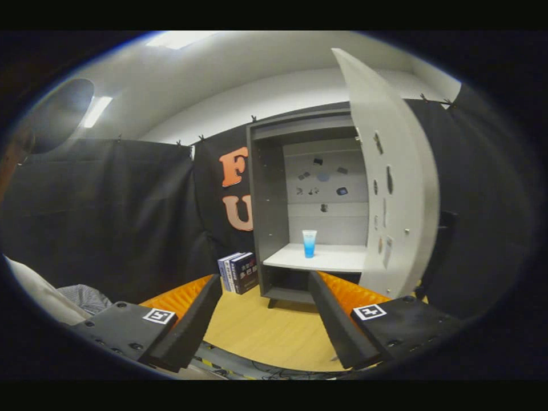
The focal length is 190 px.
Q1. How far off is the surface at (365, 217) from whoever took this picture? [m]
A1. About 0.763 m.

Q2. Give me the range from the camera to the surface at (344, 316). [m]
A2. About 0.077 m.

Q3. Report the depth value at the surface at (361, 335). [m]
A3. About 0.058 m.

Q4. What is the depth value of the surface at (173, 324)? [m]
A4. About 0.064 m.

